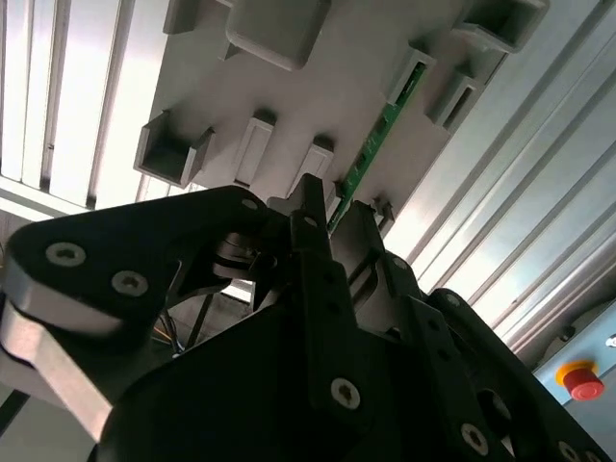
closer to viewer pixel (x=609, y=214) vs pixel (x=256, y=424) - pixel (x=256, y=424)
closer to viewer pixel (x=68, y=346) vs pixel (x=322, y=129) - pixel (x=68, y=346)
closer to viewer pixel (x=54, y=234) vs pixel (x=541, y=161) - pixel (x=54, y=234)
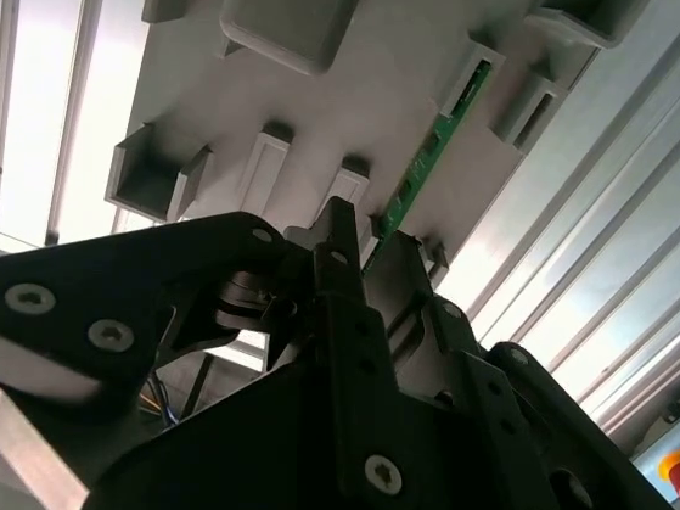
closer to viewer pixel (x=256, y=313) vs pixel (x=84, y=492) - pixel (x=84, y=492)
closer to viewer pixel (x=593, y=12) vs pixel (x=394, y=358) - pixel (x=394, y=358)
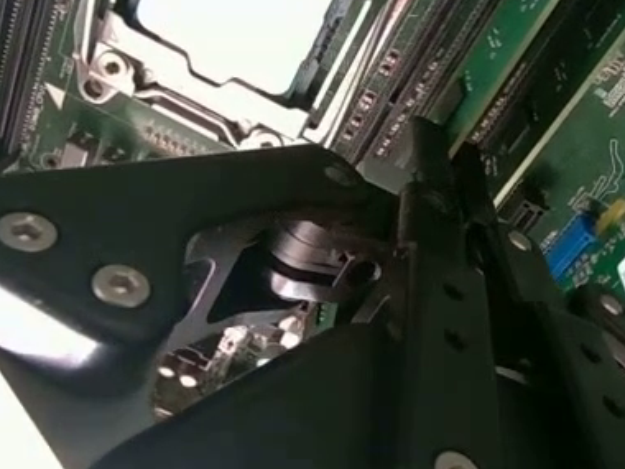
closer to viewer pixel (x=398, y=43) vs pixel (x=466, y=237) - pixel (x=466, y=237)
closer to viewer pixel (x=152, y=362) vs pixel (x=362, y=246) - pixel (x=152, y=362)
